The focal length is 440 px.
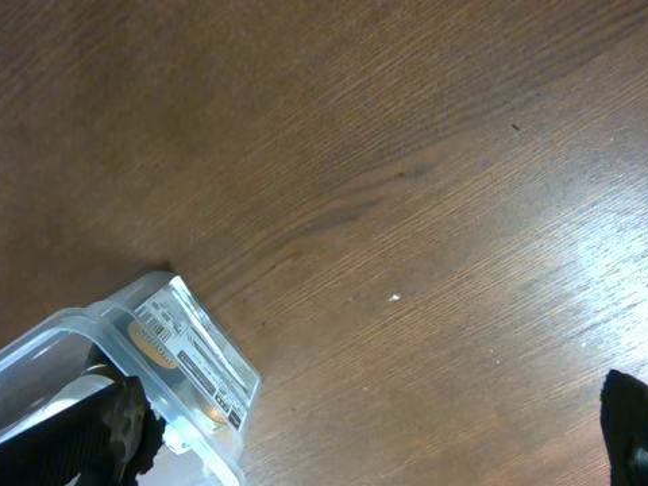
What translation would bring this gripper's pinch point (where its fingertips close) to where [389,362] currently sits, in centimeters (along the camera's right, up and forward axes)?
(3.9, -5.0, 21.2)

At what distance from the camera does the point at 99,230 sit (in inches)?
11.87

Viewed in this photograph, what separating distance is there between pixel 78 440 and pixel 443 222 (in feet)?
0.78

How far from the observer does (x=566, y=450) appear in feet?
1.02

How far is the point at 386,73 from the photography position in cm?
25.5

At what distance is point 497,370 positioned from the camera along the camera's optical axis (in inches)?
11.79

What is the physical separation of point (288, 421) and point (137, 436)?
261 mm

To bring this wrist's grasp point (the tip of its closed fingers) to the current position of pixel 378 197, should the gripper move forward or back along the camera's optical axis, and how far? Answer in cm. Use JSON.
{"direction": "forward", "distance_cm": 18.1}

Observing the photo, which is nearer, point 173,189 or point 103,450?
point 103,450

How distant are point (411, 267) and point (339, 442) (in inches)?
5.82

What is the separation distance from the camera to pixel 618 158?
9.92 inches

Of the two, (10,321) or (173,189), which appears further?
(10,321)

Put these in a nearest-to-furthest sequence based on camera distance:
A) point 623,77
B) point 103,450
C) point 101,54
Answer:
point 103,450 → point 623,77 → point 101,54

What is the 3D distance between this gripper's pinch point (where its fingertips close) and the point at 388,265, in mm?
197

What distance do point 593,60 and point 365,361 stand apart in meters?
0.24

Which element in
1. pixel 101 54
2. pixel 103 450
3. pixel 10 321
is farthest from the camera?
pixel 10 321

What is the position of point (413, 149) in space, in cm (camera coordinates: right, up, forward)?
(5.5, 5.7, 26.5)

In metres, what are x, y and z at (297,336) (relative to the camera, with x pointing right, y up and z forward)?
(-0.018, -0.065, 0.308)

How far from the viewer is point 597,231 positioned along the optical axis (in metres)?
0.27

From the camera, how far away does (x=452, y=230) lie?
0.28m

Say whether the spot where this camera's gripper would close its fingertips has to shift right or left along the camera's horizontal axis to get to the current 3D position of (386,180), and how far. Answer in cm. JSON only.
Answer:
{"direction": "right", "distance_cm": 3.2}

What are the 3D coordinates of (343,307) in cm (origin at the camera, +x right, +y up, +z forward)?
(1.4, -4.4, 29.8)

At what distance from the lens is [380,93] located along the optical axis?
258mm

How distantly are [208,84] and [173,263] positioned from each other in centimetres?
11.9

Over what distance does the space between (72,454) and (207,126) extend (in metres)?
0.23

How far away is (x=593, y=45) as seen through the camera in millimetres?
237
